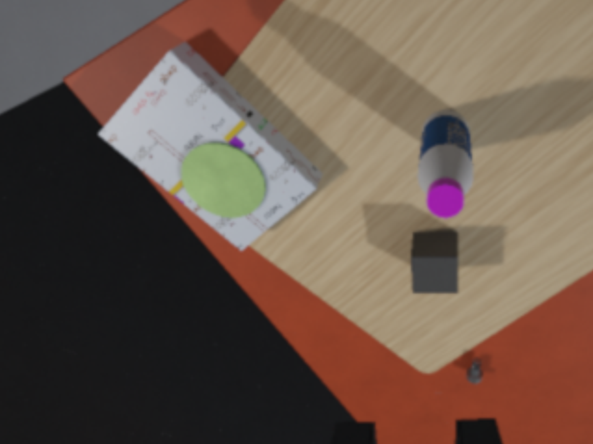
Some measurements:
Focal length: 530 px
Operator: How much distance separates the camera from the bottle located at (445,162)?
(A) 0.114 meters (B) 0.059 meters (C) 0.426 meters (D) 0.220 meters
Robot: C
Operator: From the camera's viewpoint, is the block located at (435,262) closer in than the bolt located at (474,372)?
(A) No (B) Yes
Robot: B
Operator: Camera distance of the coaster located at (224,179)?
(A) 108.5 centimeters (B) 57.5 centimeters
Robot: B
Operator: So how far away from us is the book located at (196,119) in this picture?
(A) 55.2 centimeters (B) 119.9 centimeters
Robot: A
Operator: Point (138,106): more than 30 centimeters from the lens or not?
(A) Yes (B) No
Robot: A
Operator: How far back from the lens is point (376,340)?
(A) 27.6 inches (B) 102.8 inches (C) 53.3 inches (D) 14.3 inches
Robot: A
